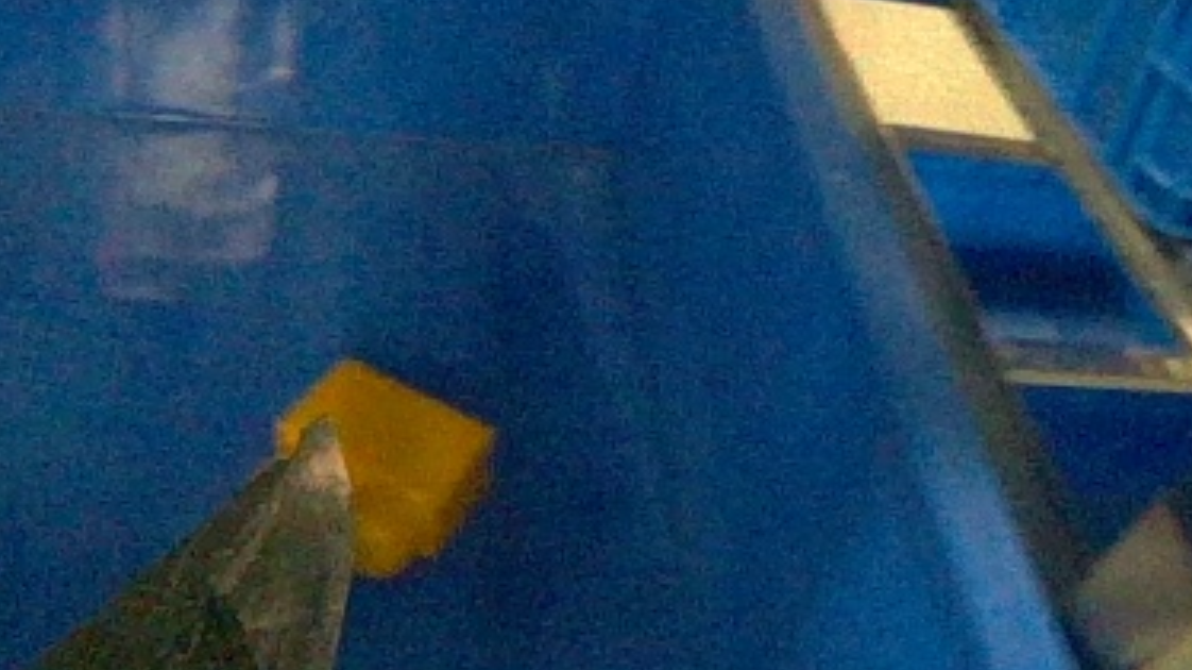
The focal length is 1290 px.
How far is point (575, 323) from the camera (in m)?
0.549
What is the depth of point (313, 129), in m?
0.607
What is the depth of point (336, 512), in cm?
9.9
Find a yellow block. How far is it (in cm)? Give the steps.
Position in the image: (419, 457)
Endpoints: (313, 388), (455, 530)
Size in pixels = √((455 - 313)² + (530 - 388)²) = 201 px
True size ≈ 7.0 cm
Distance from the camera = focal length · true size / size in pixels = 1290 · 7.0 / 201 = 44.9 cm
